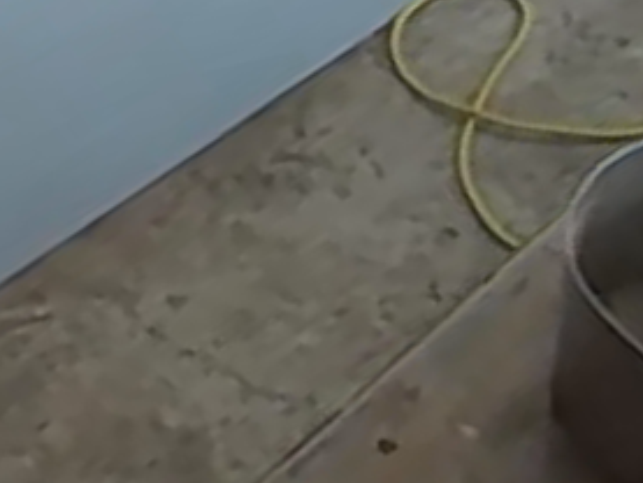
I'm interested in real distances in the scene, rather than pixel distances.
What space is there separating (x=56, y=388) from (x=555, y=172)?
1.661ft

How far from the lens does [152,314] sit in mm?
1483

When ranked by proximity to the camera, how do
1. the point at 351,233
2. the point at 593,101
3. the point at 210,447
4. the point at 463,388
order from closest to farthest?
the point at 463,388
the point at 210,447
the point at 351,233
the point at 593,101

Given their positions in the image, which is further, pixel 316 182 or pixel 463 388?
pixel 316 182

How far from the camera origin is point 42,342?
4.837ft

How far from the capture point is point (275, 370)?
1.420m

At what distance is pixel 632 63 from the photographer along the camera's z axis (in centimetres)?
174.4

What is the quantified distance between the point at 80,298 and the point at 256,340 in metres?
0.164

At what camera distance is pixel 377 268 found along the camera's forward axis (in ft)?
4.983

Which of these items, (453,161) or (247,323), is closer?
(247,323)

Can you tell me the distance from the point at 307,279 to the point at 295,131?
21.9cm

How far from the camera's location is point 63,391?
1431mm

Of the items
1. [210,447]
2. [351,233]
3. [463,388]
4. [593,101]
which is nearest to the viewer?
[463,388]

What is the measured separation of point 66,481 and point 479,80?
1.985 ft

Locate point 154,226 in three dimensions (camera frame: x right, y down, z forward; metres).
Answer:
(-0.148, -0.014, 1.528)

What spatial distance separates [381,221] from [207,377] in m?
0.237

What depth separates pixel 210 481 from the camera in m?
1.352

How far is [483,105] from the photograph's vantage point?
1665 millimetres

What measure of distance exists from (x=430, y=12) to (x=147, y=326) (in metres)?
0.508

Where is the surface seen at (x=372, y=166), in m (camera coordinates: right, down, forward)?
(0.049, -0.072, 1.624)

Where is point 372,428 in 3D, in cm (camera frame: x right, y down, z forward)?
(1.2, 4.5, 41.6)

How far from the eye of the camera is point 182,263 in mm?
1513
